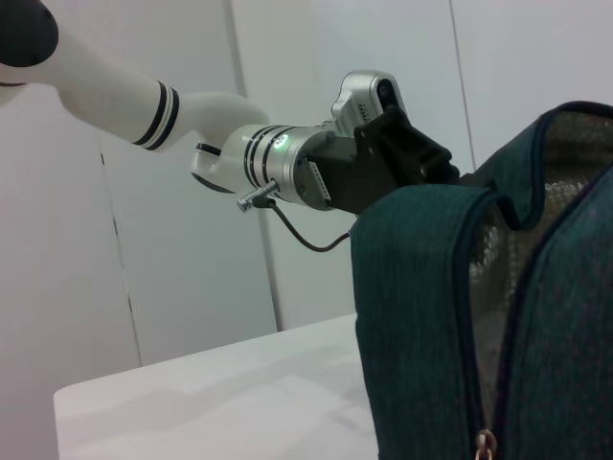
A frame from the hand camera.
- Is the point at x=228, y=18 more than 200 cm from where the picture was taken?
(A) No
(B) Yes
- A
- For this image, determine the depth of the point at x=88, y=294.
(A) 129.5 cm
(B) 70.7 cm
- A
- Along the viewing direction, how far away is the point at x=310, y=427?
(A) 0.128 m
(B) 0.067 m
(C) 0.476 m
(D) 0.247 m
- C
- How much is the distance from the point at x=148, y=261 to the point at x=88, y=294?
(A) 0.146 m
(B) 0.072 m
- A
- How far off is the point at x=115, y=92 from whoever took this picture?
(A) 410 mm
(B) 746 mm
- A
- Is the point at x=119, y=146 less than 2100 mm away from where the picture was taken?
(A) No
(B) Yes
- B
